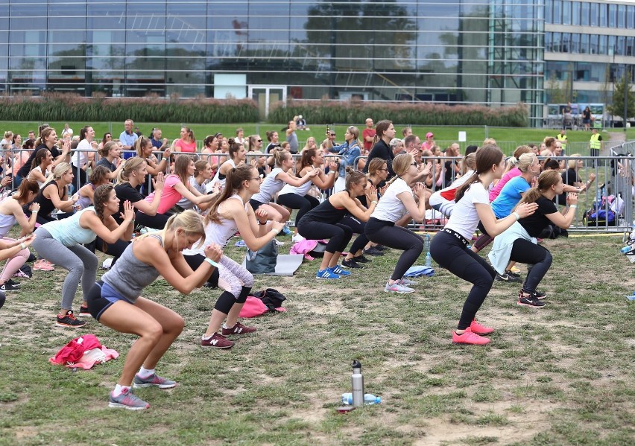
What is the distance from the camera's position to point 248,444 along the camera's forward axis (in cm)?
567

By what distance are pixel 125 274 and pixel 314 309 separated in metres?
3.70

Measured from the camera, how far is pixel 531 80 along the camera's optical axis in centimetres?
5041

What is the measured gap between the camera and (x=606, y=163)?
15922 millimetres

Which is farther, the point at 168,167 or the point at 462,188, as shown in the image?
the point at 168,167

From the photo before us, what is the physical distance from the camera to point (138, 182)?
10.8 m

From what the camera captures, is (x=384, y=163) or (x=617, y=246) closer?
(x=384, y=163)

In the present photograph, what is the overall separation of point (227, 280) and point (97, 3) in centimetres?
4754

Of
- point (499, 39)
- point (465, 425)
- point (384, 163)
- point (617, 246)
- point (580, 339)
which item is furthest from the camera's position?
point (499, 39)

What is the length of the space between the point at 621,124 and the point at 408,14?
72.5 feet

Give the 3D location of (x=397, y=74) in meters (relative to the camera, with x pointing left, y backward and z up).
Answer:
(-4.74, -50.81, 8.82)

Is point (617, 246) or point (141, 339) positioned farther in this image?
point (617, 246)

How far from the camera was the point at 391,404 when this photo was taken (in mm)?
6465

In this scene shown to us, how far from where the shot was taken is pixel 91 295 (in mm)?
6598

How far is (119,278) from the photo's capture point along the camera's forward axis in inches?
259

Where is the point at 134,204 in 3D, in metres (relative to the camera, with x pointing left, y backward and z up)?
(2.30, -10.80, 0.23)

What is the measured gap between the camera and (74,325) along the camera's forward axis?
899 centimetres

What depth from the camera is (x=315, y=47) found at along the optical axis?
168 feet

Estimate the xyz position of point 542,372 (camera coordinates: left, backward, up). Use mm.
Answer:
(-1912, -7281, -1271)

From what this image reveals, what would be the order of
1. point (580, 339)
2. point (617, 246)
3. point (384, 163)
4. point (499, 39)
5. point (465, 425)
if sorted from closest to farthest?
point (465, 425)
point (580, 339)
point (384, 163)
point (617, 246)
point (499, 39)

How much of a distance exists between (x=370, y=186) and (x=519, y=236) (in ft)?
7.19

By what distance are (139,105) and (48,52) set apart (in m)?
8.65

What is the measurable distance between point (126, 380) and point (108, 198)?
255 centimetres
